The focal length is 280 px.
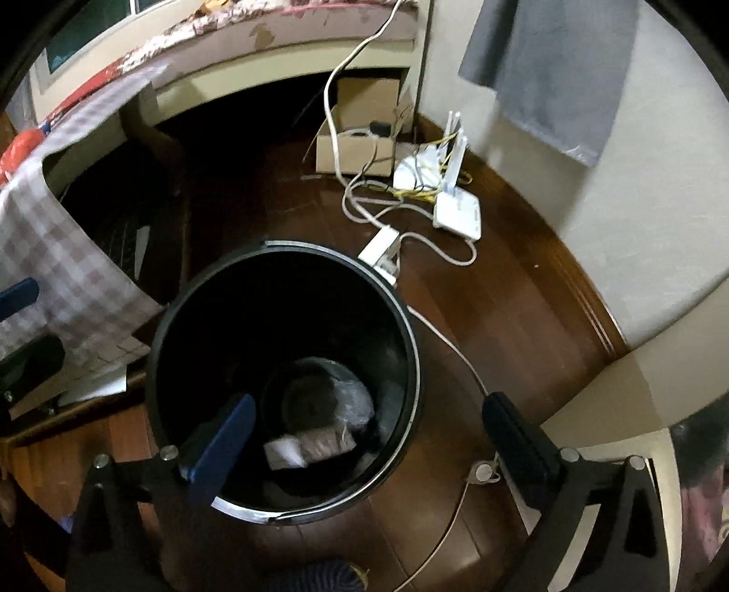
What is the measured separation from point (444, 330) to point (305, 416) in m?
0.276

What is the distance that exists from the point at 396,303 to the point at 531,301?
17.01 inches

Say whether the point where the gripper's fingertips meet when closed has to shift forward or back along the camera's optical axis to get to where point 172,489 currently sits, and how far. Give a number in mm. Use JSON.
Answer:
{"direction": "back", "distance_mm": 79}

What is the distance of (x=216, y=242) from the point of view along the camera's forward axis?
1.880 ft

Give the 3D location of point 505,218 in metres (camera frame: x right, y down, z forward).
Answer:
(0.344, -0.239, 0.611)

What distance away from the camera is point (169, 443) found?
16.3 cm

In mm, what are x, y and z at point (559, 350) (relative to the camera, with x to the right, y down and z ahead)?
(387, 74, 464)

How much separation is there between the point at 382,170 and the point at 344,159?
0.100m

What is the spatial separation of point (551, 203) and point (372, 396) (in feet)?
1.802

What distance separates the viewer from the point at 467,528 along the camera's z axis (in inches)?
12.69

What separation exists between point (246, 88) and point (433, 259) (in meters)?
0.650

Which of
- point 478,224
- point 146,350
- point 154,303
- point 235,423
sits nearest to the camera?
point 235,423

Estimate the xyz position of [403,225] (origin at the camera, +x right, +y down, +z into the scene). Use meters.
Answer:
(0.080, -0.195, 0.593)

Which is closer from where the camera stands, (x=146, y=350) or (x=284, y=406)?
(x=146, y=350)

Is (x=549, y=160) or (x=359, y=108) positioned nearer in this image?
(x=549, y=160)

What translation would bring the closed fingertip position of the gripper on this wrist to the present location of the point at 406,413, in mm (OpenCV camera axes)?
(26, 32, 55)

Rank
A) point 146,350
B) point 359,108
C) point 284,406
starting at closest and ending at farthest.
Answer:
point 146,350
point 284,406
point 359,108

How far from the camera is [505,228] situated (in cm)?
60.3

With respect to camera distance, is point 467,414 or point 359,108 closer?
point 467,414

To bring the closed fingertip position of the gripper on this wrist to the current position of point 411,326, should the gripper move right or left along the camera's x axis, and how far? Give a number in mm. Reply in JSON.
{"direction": "right", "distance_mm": 33}

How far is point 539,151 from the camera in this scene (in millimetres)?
450

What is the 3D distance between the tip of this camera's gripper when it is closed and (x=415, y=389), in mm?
73

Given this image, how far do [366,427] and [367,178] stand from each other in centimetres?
59.1

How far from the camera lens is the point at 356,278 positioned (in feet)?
0.807

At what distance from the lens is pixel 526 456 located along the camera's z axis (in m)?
0.070

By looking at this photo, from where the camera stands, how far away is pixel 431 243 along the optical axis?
56.9 cm

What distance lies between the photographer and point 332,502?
5.94 inches
